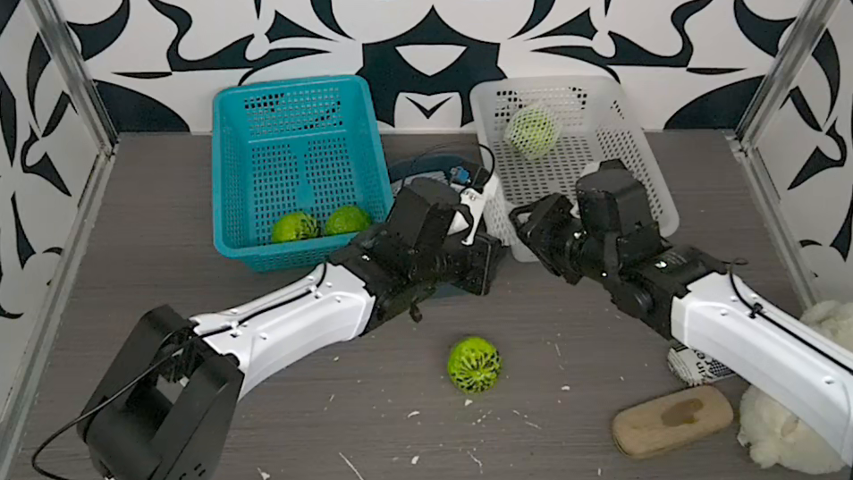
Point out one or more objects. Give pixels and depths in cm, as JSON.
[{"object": "green custard apple", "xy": [474, 366], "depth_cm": 88.0}, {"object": "green custard apple sleeved", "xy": [532, 133], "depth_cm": 113.1}, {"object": "white foam net sleeve", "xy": [532, 130], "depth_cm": 112.8}, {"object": "teal perforated plastic basket", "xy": [282, 147], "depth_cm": 120.1}, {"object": "green custard apple front", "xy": [292, 227], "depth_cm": 101.2}, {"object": "tan sponge block", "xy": [641, 427], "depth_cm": 86.1}]
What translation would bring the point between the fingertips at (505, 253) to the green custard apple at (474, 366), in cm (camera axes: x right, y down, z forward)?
-3.9, 14.8, 1.1
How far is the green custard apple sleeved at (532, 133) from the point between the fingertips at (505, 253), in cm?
33.0
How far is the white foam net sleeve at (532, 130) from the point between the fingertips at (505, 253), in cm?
32.9
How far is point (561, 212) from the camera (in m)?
0.768
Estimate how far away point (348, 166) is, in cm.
117.5
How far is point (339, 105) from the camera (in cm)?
120.0
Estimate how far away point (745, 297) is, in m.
0.571
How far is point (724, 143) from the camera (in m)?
1.249
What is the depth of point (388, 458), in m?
0.872
